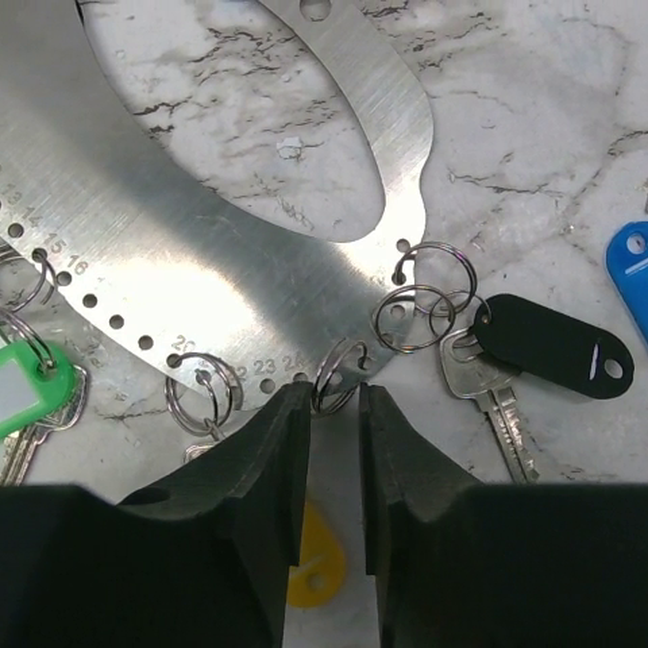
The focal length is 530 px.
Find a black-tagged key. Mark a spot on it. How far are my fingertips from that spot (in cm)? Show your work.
Where the fingertips would meet: at (334, 397), depth ≈ 14.9 cm
Black-tagged key: at (529, 336), depth ≈ 15.4 cm
Ahead = object depth - fingertip depth = 15.4 - 14.9 = 0.5 cm
Right of the fingertips ≈ 5.7 cm
Down from the fingertips ≈ -1.7 cm
Total distance = sqrt(ahead^2 + right^2 + down^2) = sqrt(0.5^2 + 5.7^2 + (-1.7)^2) = 6.0 cm
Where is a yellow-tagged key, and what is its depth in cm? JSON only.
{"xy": [316, 581], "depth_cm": 15.2}
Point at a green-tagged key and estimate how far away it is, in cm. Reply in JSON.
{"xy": [4, 392], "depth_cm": 14.6}
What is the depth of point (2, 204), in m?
0.154
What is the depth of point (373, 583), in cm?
15.5
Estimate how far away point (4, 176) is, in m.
0.154
